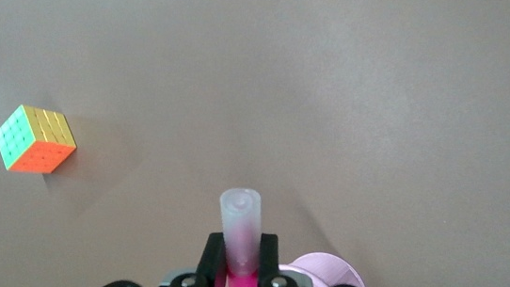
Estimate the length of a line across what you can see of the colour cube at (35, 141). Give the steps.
Real size ≈ 8.2 cm
Edges: (33, 171), (38, 109)
Size in pixels = √((38 - 33)² + (171 - 109)²) = 62 px
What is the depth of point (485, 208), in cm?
28.8
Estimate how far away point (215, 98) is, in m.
0.41
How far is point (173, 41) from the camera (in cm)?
44.5
